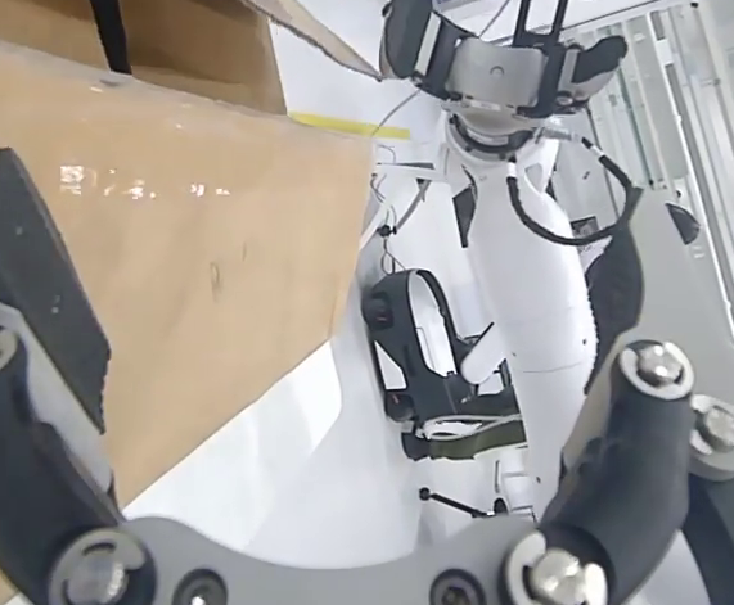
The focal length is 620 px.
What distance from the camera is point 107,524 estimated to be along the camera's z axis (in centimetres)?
7.5

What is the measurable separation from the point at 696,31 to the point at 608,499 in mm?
7497

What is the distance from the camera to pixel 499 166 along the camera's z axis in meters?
0.475

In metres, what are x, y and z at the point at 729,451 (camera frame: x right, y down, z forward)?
(0.047, 0.019, 0.086)

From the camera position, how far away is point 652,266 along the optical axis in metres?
0.106

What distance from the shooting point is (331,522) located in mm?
2308

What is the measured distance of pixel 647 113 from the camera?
6317 mm

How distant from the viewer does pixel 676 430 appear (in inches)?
3.28

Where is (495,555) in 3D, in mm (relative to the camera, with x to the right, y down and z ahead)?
(13, 26, 70)

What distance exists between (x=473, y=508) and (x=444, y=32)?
337.1cm

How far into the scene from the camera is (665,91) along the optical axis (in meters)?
6.336

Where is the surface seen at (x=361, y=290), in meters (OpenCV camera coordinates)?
(-0.020, -0.058, 2.943)

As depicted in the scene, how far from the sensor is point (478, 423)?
307.7cm

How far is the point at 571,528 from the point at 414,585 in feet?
0.064

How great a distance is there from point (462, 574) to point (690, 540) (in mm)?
39

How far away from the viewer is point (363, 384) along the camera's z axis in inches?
112.78
